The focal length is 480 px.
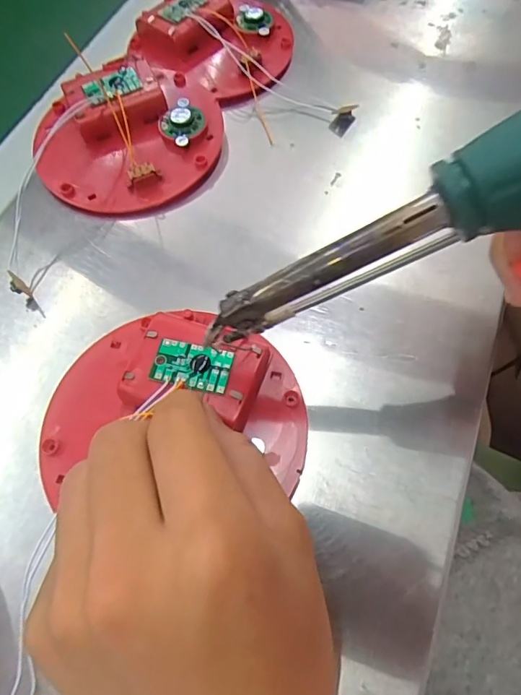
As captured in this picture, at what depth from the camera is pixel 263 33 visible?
0.356 metres

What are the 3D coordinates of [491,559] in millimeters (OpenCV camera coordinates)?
(153, 140, 318)

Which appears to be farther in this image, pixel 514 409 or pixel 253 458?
pixel 514 409

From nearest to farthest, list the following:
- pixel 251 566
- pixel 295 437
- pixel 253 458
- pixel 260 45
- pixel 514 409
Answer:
pixel 251 566, pixel 253 458, pixel 295 437, pixel 260 45, pixel 514 409

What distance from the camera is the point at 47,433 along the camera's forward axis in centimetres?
23.1

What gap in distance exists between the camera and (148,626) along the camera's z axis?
121 mm

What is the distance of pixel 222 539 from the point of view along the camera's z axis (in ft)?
0.405

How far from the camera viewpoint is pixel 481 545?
0.323 m

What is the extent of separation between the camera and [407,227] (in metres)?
0.160

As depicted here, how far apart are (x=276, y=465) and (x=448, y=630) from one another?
0.583 feet

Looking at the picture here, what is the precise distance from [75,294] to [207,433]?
0.534 feet

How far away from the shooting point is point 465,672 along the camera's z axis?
286mm

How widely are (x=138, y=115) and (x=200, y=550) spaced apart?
11.27 inches

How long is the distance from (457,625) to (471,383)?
0.489 feet

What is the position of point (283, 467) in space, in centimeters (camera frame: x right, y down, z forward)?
(1.1, 5.5, 22.3)

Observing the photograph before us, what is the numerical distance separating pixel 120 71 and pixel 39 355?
194mm

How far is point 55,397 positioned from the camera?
9.47 inches

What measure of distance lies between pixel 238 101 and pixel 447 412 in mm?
256

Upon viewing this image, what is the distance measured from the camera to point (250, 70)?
330 millimetres

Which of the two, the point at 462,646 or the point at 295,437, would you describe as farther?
the point at 462,646

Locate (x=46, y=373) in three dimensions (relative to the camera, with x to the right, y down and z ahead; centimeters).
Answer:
(-11.1, 1.4, 25.1)

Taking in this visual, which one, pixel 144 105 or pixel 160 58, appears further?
pixel 160 58

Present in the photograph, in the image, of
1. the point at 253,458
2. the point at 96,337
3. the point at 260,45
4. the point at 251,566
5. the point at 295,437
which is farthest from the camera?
the point at 260,45
